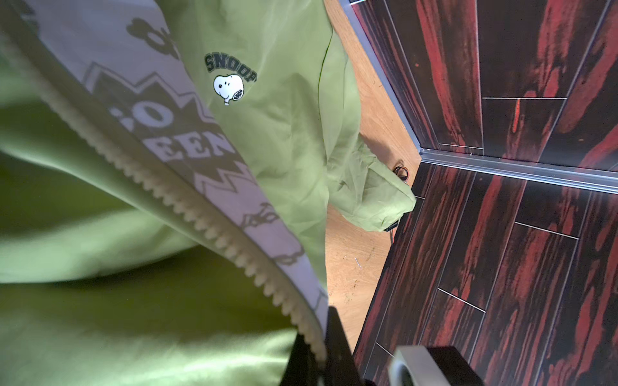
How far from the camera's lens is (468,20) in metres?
0.287

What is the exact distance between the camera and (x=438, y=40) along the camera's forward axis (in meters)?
0.331

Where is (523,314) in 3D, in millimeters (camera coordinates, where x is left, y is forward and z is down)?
(-476, 504, 256)

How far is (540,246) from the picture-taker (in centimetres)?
51.9

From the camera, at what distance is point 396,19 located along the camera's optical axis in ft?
1.082

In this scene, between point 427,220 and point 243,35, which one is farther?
point 427,220

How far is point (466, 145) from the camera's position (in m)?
0.596

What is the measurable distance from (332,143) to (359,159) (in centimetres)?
10.7

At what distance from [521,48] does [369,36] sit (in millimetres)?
220

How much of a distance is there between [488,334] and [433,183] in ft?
1.296

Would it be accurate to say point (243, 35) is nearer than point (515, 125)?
Yes

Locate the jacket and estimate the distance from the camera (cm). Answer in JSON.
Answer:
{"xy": [290, 140], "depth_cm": 24.3}

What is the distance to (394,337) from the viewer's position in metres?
0.647

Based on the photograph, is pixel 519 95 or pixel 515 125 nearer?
pixel 519 95

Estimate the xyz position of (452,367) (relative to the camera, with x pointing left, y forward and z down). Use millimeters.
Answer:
(-84, 137, 101)

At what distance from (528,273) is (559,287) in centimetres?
5.4

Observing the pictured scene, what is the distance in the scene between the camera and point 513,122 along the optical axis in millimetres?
434

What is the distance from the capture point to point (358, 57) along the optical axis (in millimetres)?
355
